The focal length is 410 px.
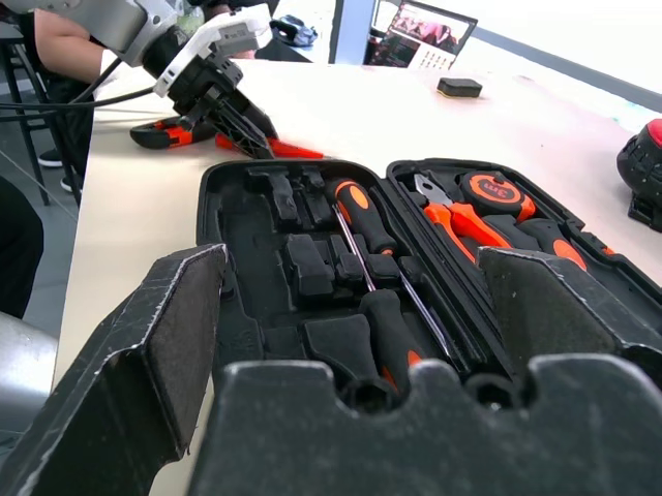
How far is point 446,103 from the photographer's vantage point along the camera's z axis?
0.62 meters

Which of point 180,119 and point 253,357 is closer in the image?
point 253,357

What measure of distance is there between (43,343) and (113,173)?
0.18m

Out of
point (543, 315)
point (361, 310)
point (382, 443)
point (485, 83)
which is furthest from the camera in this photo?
point (485, 83)

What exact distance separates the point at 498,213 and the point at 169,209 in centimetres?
26.0

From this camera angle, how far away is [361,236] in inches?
11.26

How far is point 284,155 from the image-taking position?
0.39m

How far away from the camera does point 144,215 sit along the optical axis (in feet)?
0.97

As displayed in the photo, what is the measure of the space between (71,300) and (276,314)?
117 mm

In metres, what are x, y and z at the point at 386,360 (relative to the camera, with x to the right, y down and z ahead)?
(0.030, 0.058, 0.204)

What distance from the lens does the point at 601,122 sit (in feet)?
2.27

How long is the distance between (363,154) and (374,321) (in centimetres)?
25.2

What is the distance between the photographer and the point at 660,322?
0.839 ft

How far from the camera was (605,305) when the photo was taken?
64mm

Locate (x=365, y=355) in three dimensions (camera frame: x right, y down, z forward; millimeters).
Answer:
(20, 55, 201)

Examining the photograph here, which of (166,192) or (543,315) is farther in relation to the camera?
(166,192)

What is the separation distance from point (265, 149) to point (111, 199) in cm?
13.7

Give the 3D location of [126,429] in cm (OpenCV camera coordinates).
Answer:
(-2.9, 2.7, 5.9)

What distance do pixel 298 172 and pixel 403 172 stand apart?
9.5 cm

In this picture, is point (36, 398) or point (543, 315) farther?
point (36, 398)

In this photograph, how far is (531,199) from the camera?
0.35 meters

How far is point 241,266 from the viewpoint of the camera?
257 mm

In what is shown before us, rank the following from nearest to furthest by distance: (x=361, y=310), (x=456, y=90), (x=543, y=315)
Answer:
(x=543, y=315)
(x=361, y=310)
(x=456, y=90)
